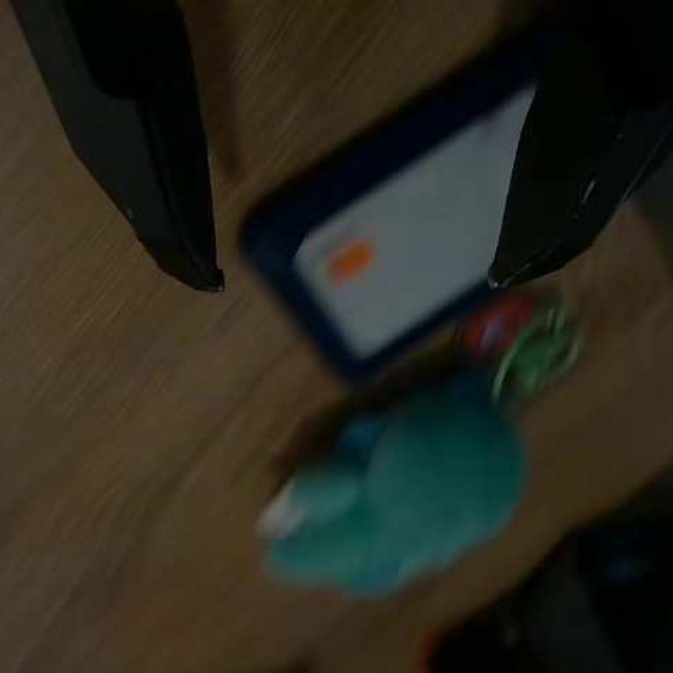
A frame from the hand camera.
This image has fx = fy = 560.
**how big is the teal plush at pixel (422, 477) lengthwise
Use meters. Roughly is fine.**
0.11 m

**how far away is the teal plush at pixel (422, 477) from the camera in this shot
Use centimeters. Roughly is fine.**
20 cm

